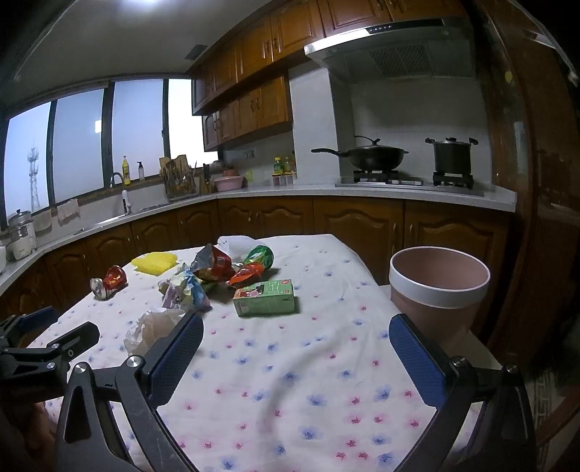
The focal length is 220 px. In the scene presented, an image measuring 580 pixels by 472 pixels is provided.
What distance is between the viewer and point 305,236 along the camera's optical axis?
65.7 centimetres

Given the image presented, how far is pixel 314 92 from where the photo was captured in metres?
1.171

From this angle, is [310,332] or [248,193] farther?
[248,193]

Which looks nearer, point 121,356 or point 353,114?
point 121,356

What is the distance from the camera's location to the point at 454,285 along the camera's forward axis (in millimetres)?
401

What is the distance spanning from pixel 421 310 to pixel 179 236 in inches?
61.09

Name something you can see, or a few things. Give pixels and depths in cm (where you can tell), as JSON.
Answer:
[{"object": "pink bin", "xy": [439, 287]}, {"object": "carton", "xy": [264, 297], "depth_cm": 30.3}, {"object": "tablecloth", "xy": [290, 381], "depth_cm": 19.2}, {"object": "bag", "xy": [152, 329], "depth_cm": 19.7}]

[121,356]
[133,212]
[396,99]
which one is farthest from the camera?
[133,212]

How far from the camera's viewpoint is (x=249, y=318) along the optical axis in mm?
304

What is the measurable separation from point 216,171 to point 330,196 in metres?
1.475

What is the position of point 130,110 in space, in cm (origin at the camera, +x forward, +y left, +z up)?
(143.3, 163.1, 138.0)

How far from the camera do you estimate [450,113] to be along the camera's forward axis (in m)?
0.897

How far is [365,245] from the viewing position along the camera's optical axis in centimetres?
97.2

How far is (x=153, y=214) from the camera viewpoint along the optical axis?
130.1 centimetres

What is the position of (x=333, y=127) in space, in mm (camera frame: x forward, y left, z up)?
(1186, -236, 732)

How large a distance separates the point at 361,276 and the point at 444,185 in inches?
32.75

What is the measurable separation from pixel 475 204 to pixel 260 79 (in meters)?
1.615

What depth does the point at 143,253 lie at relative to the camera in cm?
124.6
